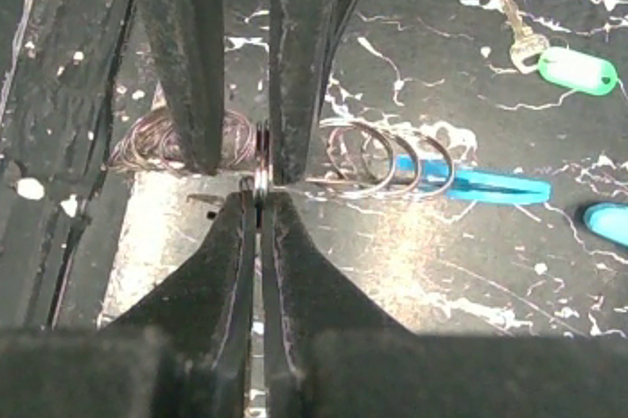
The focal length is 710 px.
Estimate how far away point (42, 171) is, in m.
0.454
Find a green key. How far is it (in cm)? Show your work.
Location: (580, 72)
Endpoints: (539, 60), (616, 82)
Apparent size = √((616 - 539)² + (82 - 60)²) = 80 px
Physical size ≈ 5.0 cm
Depth = focal length × physical size / apparent size = 710 × 5.0 / 80 = 44.4 cm
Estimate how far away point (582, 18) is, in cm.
43.5
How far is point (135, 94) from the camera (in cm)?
46.0
